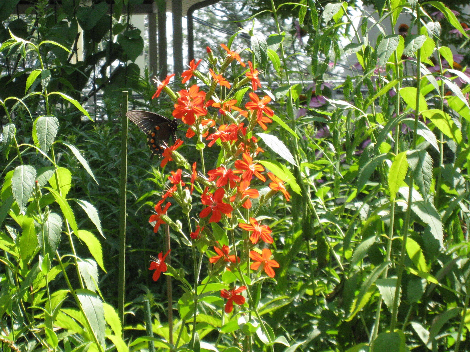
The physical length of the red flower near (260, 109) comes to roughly 5 cm.
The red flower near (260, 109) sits 86 cm from the camera.
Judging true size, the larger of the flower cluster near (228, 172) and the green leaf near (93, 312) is the flower cluster.
